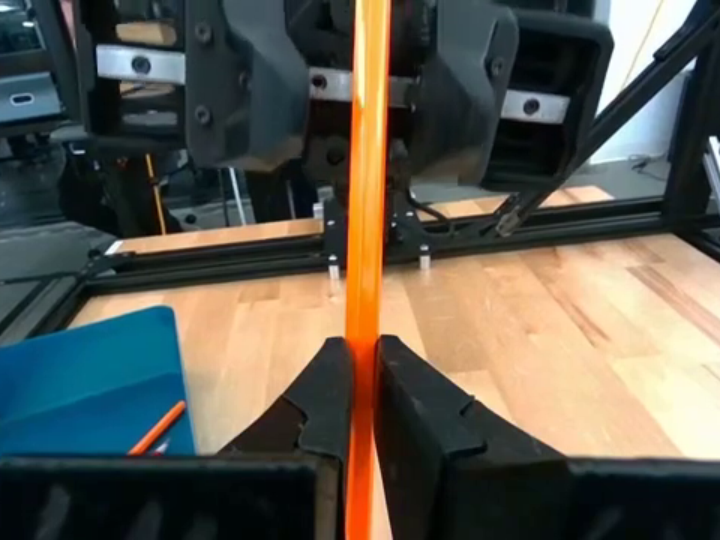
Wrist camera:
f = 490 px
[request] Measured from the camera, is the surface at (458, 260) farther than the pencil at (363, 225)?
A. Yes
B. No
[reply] A
